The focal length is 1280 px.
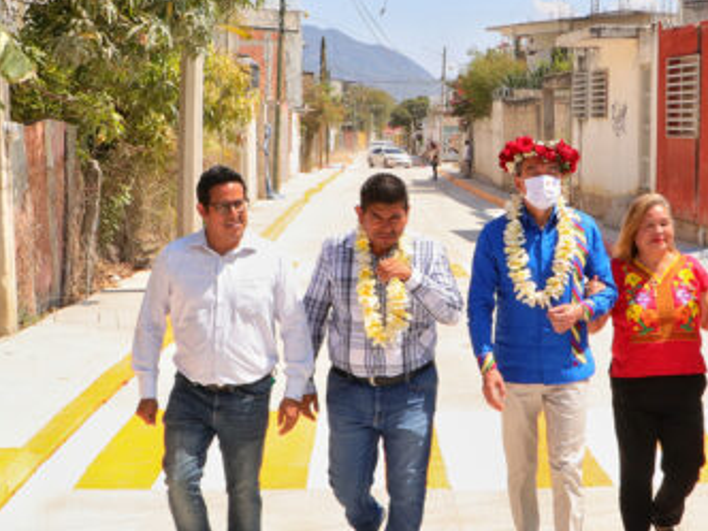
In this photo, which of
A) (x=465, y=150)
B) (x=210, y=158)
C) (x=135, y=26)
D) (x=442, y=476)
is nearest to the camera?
(x=442, y=476)

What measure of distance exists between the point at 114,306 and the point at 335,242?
1015cm

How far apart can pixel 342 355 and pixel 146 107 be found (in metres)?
13.2

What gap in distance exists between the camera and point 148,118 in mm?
17940

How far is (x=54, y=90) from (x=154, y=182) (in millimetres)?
3654

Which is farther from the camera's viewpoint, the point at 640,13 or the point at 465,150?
the point at 465,150

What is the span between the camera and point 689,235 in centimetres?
2346

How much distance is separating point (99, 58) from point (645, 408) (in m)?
10.9

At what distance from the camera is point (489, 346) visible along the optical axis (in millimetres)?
5180

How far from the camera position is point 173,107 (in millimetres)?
18411

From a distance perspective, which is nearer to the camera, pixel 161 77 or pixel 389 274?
pixel 389 274

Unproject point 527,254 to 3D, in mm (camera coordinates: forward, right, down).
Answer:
(5160, 707, -43)

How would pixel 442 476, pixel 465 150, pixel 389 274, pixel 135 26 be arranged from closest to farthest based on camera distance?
pixel 389 274
pixel 442 476
pixel 135 26
pixel 465 150

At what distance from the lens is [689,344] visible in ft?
17.3

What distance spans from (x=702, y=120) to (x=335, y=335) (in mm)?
18475

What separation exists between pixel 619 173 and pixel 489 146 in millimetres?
26917

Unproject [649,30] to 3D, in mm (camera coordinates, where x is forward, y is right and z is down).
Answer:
(26110, 6131, -4888)

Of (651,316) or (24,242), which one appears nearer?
(651,316)

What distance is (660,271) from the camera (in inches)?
209

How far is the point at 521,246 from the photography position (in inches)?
204

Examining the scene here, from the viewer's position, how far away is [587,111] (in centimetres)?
3097

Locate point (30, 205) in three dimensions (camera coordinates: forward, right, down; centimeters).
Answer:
(1363, -328, -61)

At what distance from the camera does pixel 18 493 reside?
7.38 metres
